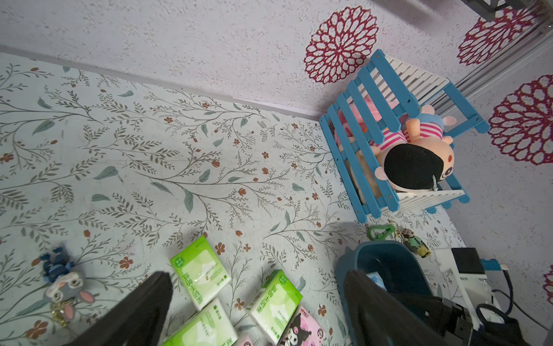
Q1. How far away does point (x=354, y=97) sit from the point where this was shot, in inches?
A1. 19.0in from the camera.

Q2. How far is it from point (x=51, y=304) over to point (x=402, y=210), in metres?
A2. Close to 0.706m.

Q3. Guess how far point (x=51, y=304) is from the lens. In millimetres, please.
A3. Roughly 221mm from the viewpoint.

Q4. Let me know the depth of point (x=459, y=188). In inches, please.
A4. It's 20.6in away.

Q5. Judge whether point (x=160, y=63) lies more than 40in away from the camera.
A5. No

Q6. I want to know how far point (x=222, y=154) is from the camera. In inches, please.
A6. 16.1in, roughly.

